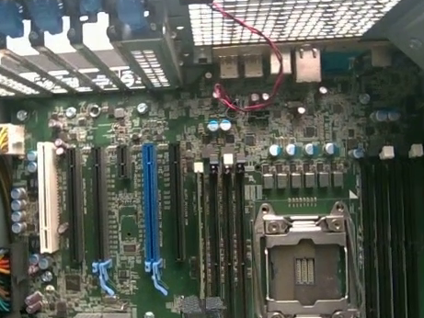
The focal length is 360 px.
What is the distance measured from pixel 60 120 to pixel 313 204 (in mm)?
214

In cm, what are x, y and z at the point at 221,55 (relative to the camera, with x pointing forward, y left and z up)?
(26.9, -0.7, 7.6)

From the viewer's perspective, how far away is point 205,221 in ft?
0.93

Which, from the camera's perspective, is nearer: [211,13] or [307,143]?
[211,13]

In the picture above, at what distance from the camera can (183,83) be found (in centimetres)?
28.5

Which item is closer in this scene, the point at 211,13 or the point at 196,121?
the point at 211,13

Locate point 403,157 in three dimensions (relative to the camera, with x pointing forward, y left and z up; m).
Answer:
(0.282, -0.143, 0.001)

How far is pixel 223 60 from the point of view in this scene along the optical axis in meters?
0.28

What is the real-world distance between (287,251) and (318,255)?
0.02 meters

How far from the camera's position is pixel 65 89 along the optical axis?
273mm

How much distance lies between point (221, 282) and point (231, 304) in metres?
0.02

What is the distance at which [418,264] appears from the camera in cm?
28.2

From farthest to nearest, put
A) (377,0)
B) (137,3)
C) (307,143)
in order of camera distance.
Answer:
(307,143), (377,0), (137,3)

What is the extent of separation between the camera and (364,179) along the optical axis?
11.20 inches

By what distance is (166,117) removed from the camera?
289mm

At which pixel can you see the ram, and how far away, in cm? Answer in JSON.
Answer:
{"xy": [214, 240], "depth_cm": 28.3}

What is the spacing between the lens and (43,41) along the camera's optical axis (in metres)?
0.18

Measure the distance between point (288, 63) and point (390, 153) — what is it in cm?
9.7
